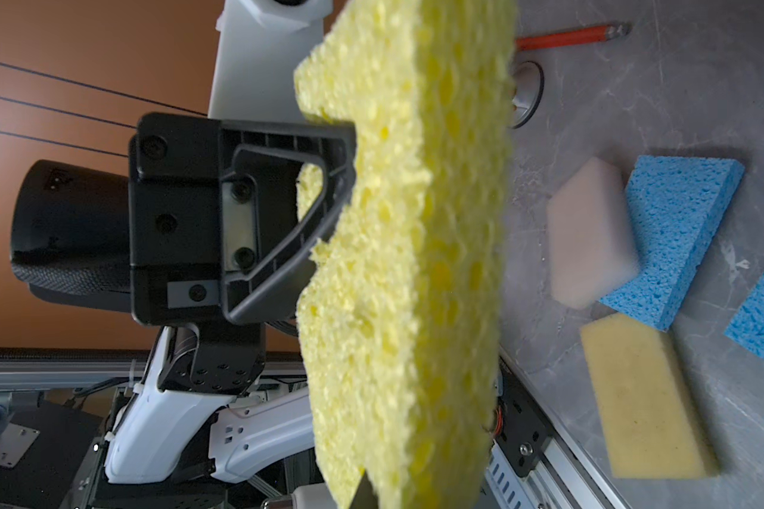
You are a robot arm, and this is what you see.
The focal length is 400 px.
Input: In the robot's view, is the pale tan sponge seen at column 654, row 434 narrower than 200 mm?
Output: Yes.
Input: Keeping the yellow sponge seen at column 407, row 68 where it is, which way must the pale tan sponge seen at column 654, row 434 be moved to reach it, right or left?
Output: left
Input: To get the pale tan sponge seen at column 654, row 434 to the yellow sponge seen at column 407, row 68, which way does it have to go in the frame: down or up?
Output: up
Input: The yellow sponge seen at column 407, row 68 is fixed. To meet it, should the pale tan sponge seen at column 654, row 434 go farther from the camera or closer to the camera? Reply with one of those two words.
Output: closer
